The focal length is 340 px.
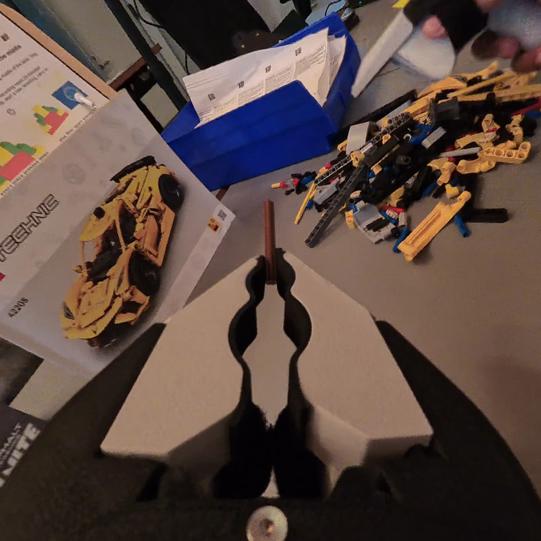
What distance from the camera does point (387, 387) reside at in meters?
0.07

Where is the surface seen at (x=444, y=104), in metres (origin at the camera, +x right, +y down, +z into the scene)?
(0.164, -0.154, 0.330)

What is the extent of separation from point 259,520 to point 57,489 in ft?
0.12

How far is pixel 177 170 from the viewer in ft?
1.42

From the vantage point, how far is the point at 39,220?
0.995 feet

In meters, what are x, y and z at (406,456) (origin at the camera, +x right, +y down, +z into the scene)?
(0.025, 0.035, 0.061)

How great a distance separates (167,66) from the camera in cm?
448.8

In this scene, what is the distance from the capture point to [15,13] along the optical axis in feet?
1.32

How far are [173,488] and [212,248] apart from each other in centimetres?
40.0

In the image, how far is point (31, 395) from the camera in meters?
0.45

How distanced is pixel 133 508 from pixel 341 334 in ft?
0.20

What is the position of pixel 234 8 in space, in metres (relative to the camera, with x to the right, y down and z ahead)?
(-0.134, -0.994, 1.381)

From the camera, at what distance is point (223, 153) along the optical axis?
512 mm

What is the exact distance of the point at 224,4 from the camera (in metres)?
1.35

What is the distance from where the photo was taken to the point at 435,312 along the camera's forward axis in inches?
9.25
